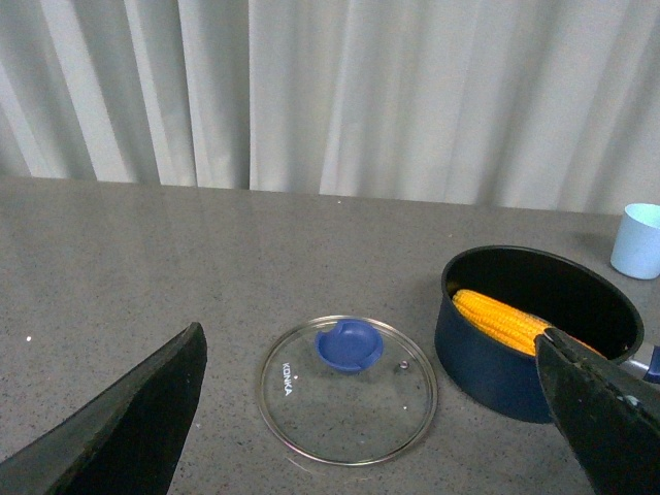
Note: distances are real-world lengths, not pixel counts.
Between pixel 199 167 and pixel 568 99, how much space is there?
0.606m

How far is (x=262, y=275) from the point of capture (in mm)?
537

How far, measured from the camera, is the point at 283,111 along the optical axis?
26.47 inches

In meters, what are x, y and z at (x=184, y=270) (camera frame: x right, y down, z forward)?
(-0.192, 0.023, 0.545)

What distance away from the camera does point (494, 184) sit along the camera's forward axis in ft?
2.392

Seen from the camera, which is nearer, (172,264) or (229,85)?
(172,264)

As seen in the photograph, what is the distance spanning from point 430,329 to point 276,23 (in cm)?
47.6

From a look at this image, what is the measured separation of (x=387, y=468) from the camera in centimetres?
31.9

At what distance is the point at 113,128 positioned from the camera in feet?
2.322

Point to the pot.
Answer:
(495, 356)

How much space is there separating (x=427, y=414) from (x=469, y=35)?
1.673ft

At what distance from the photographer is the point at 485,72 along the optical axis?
0.609 meters

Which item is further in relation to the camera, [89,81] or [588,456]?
[89,81]

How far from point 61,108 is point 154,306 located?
1.619 feet

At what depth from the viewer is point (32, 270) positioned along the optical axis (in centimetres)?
54.1

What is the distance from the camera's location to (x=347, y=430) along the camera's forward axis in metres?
0.345

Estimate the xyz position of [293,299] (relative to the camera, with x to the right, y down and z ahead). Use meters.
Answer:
(-0.043, 0.055, 0.496)

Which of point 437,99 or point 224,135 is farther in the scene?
point 224,135

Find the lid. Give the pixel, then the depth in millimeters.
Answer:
(347, 389), 382 millimeters
